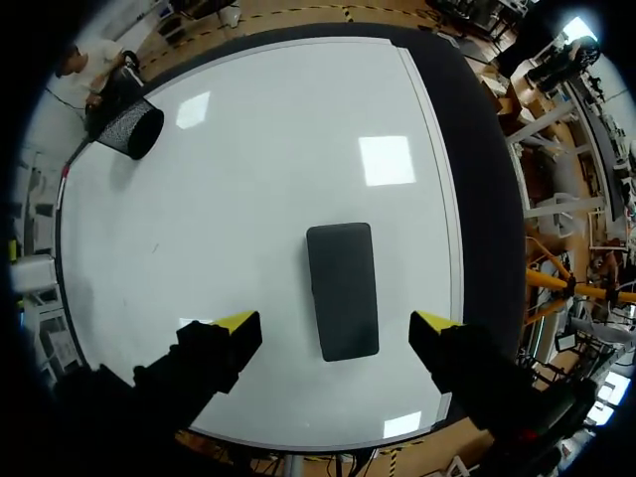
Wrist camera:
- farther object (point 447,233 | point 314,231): point 447,233
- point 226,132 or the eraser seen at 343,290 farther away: point 226,132
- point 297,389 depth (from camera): 19 centimeters
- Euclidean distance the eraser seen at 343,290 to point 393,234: 8 centimeters
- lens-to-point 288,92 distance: 19 centimeters
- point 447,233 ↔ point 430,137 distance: 11 centimeters
